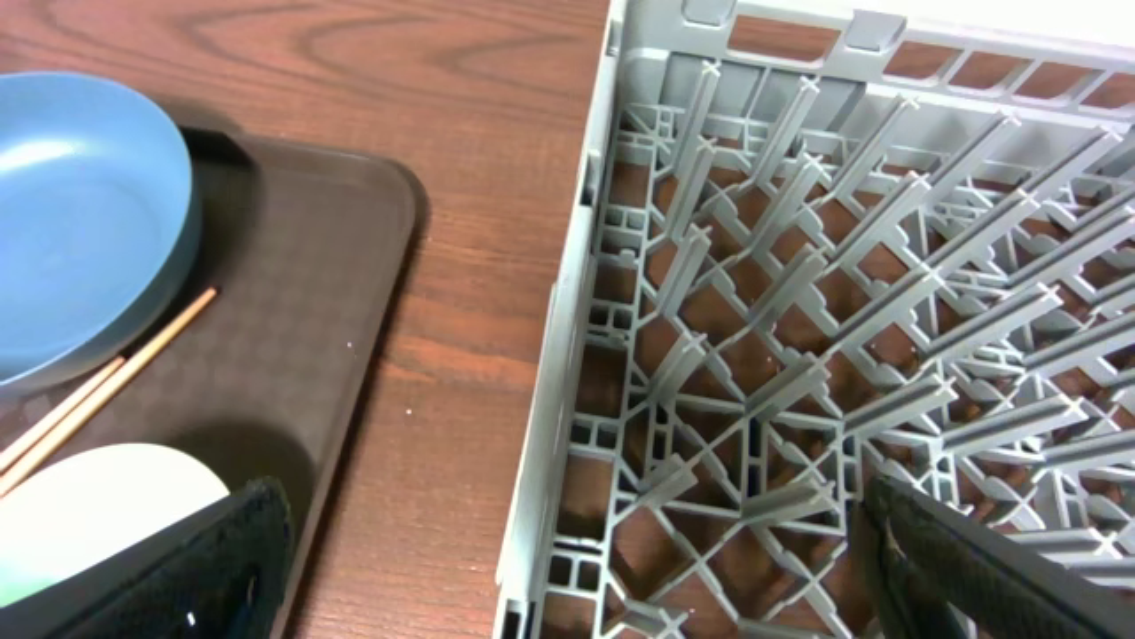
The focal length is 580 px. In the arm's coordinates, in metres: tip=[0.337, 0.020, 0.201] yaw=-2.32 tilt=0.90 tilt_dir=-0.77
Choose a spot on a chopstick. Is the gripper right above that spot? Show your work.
Chopstick: at (103, 391)
Where the gripper would land: (549, 574)
Error right in the picture ≈ -0.239 m
Error up in the picture ≈ 0.086 m
Picture right, in the arm's axes = (cos(yaw), sin(yaw)) = (cos(-2.32), sin(-2.32)) = (-0.681, -0.732)
Picture up, in the arm's axes = (-sin(yaw), cos(yaw)) = (0.732, -0.681)
Move = error right * picture right + error up * picture up = -0.239 * (-0.681, -0.732) + 0.086 * (0.732, -0.681) = (0.226, 0.116) m
Goal = tip + move = (0.337, 0.020) + (0.226, 0.116) = (0.563, 0.136) m
Length of the move = sqrt(0.226^2 + 0.116^2) = 0.254 m
Lined up (within 0.02 m)? 0.254 >= 0.02, so no
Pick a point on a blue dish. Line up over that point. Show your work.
Blue dish: at (100, 215)
Where the gripper would land: (549, 574)
Error right in the picture ≈ -0.281 m
Error up in the picture ≈ 0.198 m
Picture right, in the arm's axes = (cos(yaw), sin(yaw)) = (cos(-2.32), sin(-2.32)) = (-0.681, -0.732)
Picture up, in the arm's axes = (-sin(yaw), cos(yaw)) = (0.732, -0.681)
Move = error right * picture right + error up * picture up = -0.281 * (-0.681, -0.732) + 0.198 * (0.732, -0.681) = (0.336, 0.071) m
Goal = tip + move = (0.337, 0.020) + (0.336, 0.071) = (0.673, 0.091) m
Length of the move = sqrt(0.336^2 + 0.071^2) = 0.343 m
Already lined up (within 0.02 m)? 0.343 >= 0.02, so no
